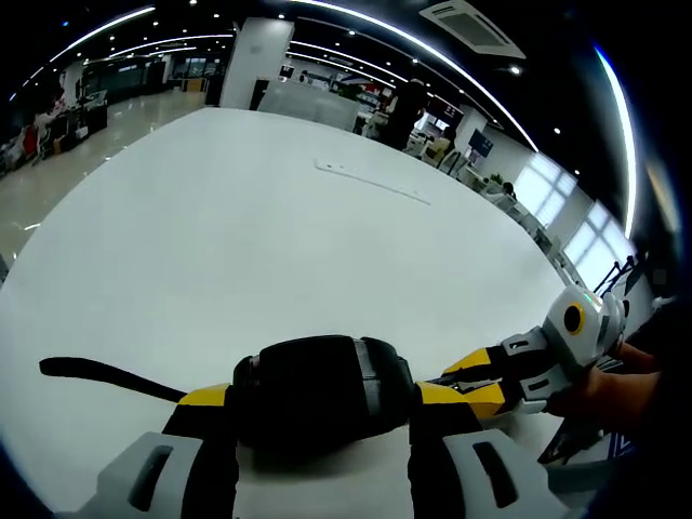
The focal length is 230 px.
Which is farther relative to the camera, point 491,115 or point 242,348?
point 491,115

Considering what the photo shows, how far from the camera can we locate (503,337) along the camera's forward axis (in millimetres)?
247

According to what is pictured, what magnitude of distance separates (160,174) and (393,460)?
43.7cm

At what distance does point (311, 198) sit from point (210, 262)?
0.178 metres

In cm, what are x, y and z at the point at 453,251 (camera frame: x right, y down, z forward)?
(20.7, -3.9, 35.2)

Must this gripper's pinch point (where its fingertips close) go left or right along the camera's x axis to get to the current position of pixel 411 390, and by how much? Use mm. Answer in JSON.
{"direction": "right", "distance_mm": 32}

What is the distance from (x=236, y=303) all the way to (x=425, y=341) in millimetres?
175

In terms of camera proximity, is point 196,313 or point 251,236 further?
point 251,236

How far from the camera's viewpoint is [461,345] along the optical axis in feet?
0.702

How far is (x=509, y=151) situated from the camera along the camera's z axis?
156.91 inches

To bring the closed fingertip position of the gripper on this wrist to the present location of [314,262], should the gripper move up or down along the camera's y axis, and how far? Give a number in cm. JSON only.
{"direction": "up", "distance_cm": 7.1}

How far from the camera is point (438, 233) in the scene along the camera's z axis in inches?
14.87

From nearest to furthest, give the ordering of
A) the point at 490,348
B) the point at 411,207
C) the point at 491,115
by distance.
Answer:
the point at 490,348
the point at 411,207
the point at 491,115

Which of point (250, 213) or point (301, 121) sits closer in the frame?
point (250, 213)

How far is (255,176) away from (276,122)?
16.94 inches

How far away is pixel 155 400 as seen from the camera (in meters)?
0.098

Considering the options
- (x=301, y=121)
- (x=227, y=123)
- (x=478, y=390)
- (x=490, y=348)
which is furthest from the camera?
(x=301, y=121)

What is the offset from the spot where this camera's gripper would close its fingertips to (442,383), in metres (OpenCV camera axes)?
(0.087, 0.031, 0.042)

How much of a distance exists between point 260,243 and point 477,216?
2.129 ft

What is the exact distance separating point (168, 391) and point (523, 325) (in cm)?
47.6

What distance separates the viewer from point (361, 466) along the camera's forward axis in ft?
0.371

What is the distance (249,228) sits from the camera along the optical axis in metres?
0.231

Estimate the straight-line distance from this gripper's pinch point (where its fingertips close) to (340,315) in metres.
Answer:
0.083

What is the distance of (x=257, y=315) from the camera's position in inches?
6.69

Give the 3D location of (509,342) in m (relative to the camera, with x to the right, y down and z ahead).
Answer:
(0.176, 0.068, 0.170)

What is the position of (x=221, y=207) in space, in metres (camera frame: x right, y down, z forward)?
(-0.132, -0.080, 0.240)

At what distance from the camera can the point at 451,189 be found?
0.682 m
